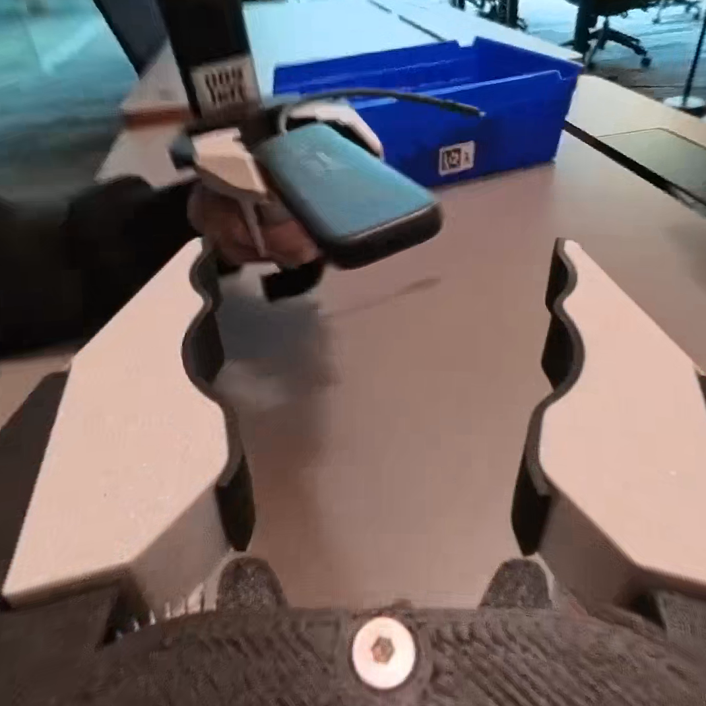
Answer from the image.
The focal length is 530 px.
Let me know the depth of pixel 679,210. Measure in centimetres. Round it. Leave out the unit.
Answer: 47
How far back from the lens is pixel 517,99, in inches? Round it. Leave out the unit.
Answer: 19
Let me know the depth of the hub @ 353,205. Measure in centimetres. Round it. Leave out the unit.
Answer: 16
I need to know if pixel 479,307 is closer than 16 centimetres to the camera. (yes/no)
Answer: no
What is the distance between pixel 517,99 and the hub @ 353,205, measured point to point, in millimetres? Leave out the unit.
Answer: 426
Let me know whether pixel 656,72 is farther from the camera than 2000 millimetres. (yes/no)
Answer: yes
